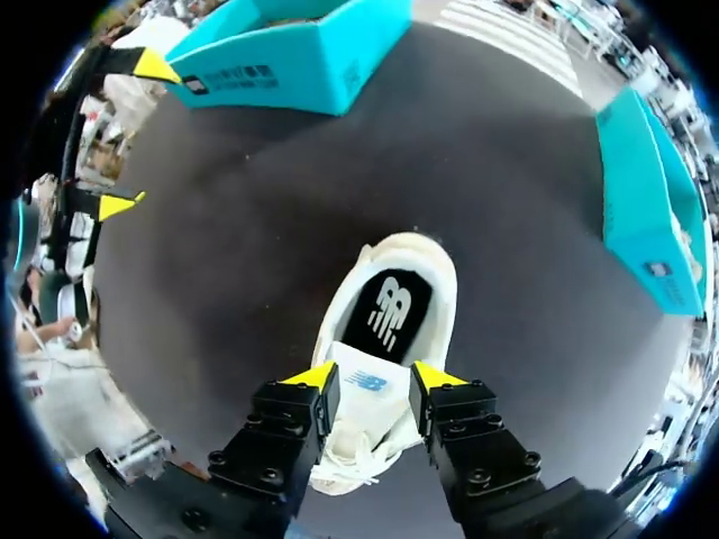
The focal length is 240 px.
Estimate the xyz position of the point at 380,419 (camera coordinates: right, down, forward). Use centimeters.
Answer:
(0.3, 9.1, 13.0)

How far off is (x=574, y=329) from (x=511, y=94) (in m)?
0.359

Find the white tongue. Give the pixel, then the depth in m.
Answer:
(366, 382), 0.131 m

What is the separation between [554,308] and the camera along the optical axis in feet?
0.757

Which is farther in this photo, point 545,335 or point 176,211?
point 176,211

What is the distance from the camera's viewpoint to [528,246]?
235 millimetres

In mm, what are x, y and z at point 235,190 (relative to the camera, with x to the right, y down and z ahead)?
(-180, -111, 252)

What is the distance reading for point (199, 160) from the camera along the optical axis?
0.846 ft

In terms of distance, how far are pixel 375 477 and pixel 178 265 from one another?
1.321 ft

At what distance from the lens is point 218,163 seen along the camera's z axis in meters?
0.255

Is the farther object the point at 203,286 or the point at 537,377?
the point at 203,286

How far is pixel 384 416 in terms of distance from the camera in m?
0.131

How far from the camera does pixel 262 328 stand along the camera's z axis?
24.4 cm

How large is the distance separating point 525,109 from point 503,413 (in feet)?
1.422

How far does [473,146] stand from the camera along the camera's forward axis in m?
0.241

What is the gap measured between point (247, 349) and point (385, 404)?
196 millimetres

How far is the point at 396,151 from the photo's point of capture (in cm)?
24.4
